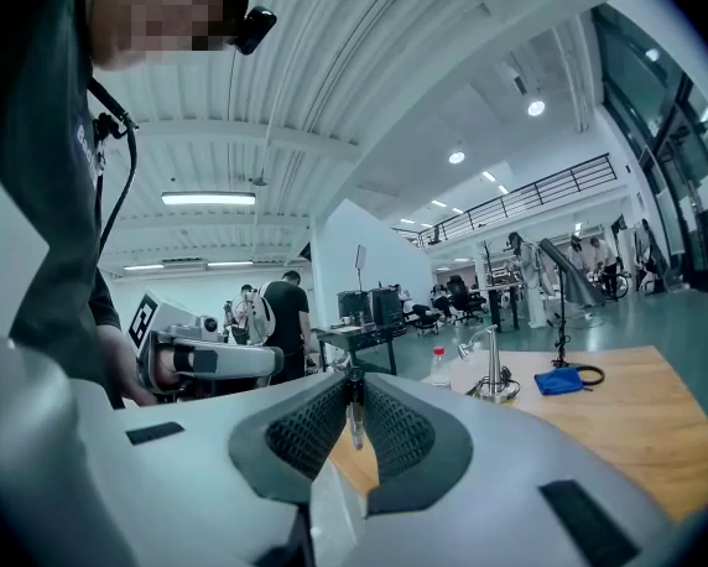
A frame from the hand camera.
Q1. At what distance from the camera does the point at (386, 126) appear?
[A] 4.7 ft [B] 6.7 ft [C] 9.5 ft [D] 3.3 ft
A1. A

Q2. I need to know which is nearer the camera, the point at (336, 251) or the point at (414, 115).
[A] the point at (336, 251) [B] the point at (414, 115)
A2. B

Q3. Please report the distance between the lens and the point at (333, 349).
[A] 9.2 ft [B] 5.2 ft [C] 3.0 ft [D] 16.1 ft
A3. A

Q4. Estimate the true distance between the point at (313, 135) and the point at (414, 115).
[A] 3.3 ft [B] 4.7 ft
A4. A

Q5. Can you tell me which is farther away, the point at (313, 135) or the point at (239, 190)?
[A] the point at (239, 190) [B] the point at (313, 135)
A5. A

